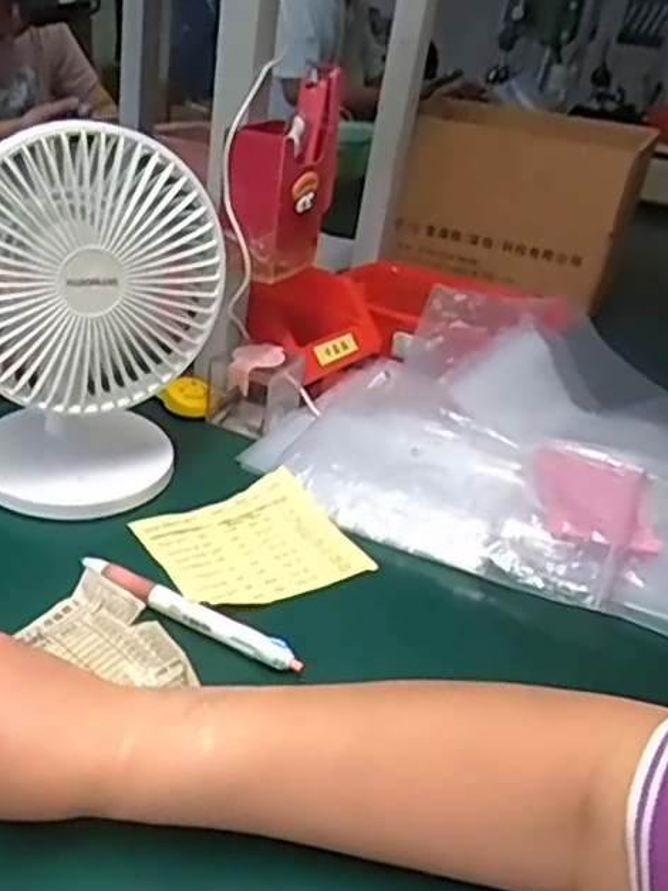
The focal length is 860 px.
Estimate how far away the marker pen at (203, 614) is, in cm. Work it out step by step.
Edge pixels: (81, 563), (302, 666)
True span across the line of sight: about 13.4 cm
Apparent span = sqrt((302 - 81)^2 + (666 - 563)^2) = 244 px
Distance from the camera = focal length * true span / apparent span = 860 * 13.4 / 244 = 47.2 cm
